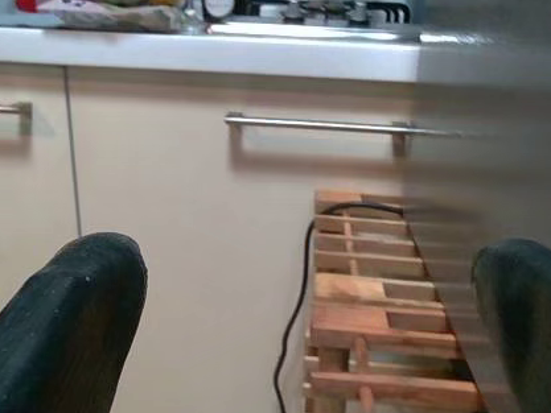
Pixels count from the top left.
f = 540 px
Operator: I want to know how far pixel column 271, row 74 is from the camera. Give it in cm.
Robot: 56.8cm
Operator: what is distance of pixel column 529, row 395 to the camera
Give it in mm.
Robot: 84mm
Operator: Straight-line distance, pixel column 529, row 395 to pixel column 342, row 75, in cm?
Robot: 50.7cm
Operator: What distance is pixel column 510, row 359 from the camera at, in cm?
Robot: 9.1cm
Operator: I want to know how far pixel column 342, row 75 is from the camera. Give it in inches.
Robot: 22.1in
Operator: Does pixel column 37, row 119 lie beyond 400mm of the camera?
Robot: yes
